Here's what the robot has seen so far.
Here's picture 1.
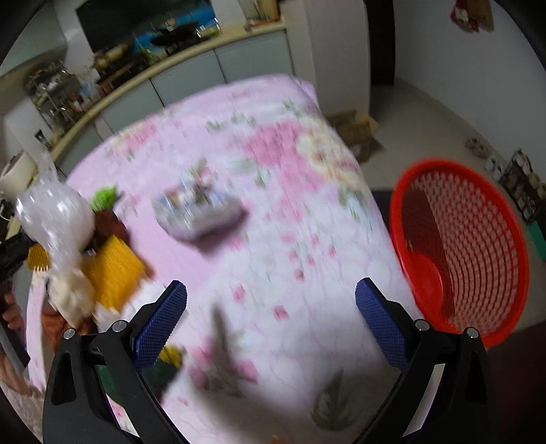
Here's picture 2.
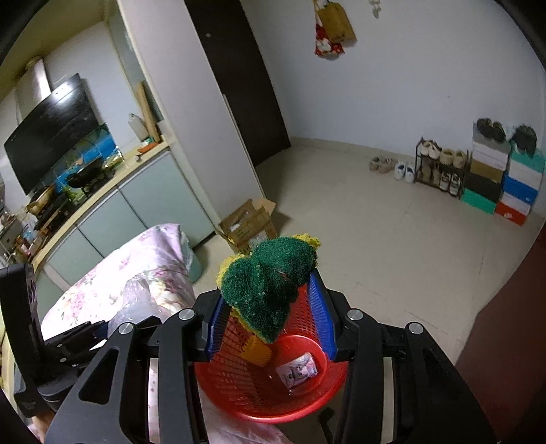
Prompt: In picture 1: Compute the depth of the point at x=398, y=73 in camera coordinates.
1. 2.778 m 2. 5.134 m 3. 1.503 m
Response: 3

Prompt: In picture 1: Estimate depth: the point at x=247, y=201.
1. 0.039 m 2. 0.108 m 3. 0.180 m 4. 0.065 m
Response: 3

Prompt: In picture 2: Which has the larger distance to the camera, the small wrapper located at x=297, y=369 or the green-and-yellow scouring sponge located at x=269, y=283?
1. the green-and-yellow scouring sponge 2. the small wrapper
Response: 2

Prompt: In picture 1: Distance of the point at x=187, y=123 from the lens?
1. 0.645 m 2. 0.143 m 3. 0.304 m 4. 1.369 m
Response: 3

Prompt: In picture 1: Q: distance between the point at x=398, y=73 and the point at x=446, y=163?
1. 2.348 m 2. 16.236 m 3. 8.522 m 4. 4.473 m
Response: 1

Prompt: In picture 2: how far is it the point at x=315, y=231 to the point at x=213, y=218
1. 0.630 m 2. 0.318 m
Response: 1

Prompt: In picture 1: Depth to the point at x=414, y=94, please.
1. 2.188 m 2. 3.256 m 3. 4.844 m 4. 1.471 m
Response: 4

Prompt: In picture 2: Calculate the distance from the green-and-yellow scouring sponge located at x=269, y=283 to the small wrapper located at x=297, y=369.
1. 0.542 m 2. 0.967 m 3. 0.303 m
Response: 3

